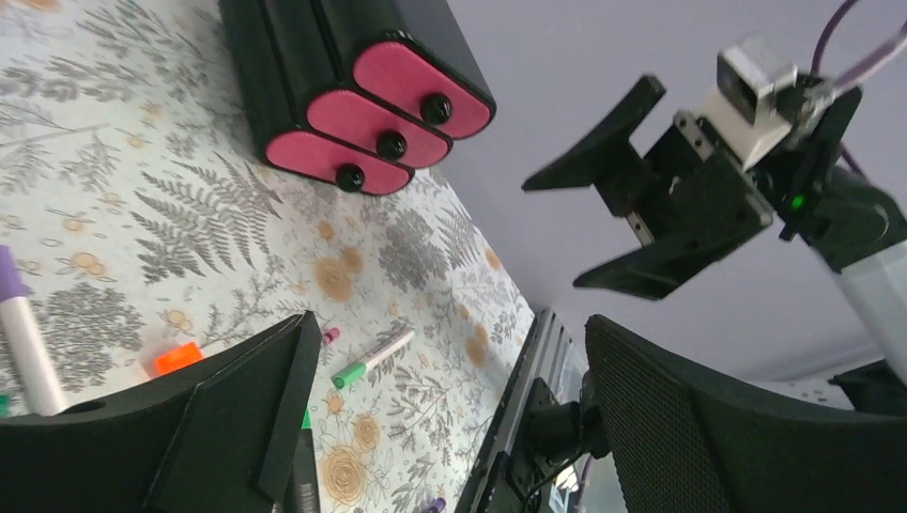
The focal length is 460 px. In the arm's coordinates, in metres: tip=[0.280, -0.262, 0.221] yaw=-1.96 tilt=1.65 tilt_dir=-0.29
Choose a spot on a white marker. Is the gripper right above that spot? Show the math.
White marker: at (354, 371)
Going straight down, the gripper lands at: (149, 487)
Gap right in the picture ~ 0.108 m
Gap up in the picture ~ 0.124 m
Picture right, in the arm's axes = (cos(yaw), sin(yaw)) = (cos(-1.96), sin(-1.96)) = (-0.379, -0.925)
Picture up, in the arm's axes = (-sin(yaw), cos(yaw)) = (0.925, -0.379)
Move = gap right * picture right + gap up * picture up = 0.108 * (-0.379, -0.925) + 0.124 * (0.925, -0.379) = (0.074, -0.147) m
New position = tip + move = (0.280, -0.262) + (0.074, -0.147) = (0.354, -0.409) m
Length of the move = sqrt(0.074**2 + (-0.147)**2) = 0.165 m
Lined up (within 0.02 m)? 0.165 >= 0.02, so no
